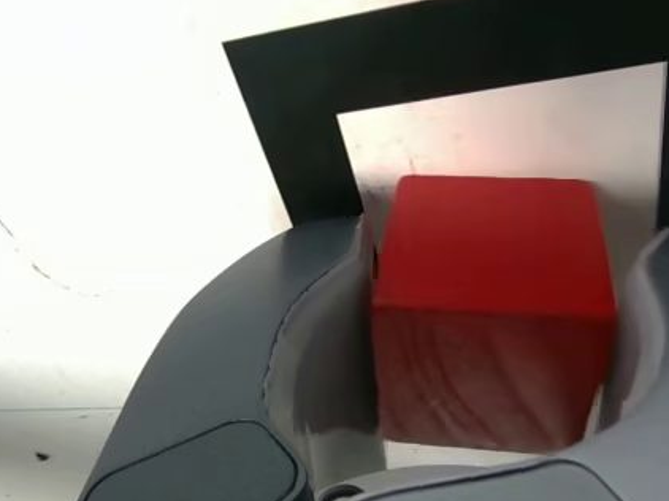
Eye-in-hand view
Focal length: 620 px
Please report the distance between the lens and the red cube at column 495, row 303. A rough figure will do. Reply in plain English.
Answer:
It's roughly 101 mm from the lens.
Please report the distance between the lens and the surface at column 593, row 121. A rough figure will do. Reply in plain English.
Answer:
It's roughly 116 mm from the lens.
Please report the distance between the lens and the surface at column 119, row 244. A rough figure will do. Reply in plain English.
Answer:
It's roughly 161 mm from the lens.
Please report the distance between the lens and the surface at column 481, row 211. A rough figure will do. Reply in plain English.
Answer:
It's roughly 118 mm from the lens.
Please report the distance between the lens and the surface at column 554, row 225. A rough figure will do. Reply in plain English.
Answer:
It's roughly 113 mm from the lens.
